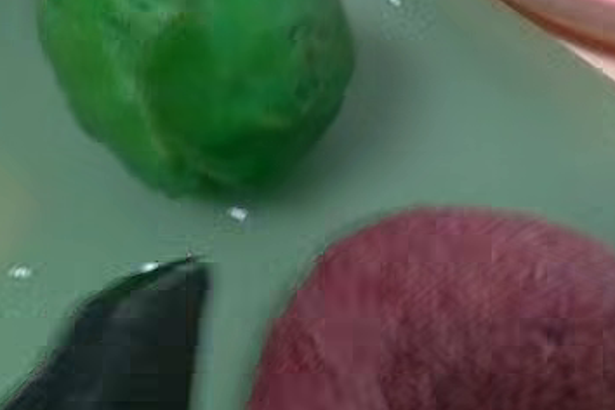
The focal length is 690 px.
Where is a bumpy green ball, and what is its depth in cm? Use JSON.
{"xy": [197, 39], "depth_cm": 11.3}
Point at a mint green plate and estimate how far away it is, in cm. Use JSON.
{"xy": [471, 108], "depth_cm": 16.5}
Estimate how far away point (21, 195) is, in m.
0.15
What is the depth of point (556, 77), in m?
0.17
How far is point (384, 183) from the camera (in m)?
0.15
